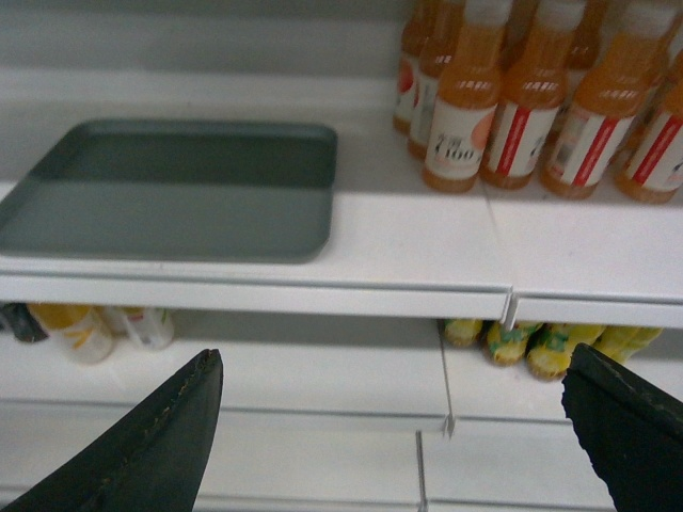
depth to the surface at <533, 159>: 0.481 meters.
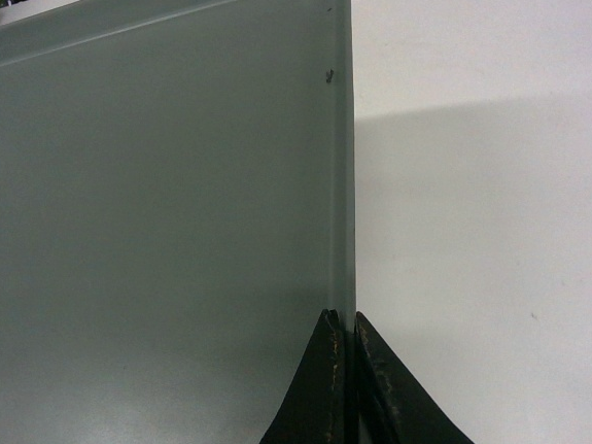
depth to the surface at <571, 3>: 0.341 meters.
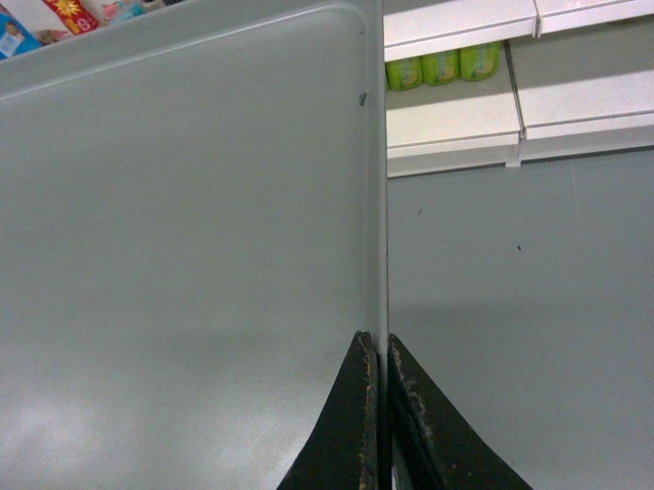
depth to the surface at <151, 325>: 0.130 meters.
